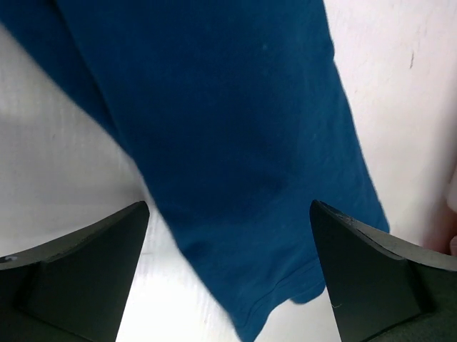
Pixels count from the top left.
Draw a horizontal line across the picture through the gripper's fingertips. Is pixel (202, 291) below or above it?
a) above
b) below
b)
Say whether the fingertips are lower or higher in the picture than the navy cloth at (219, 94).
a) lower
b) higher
a)
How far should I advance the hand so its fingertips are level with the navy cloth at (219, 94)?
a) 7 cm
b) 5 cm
b)
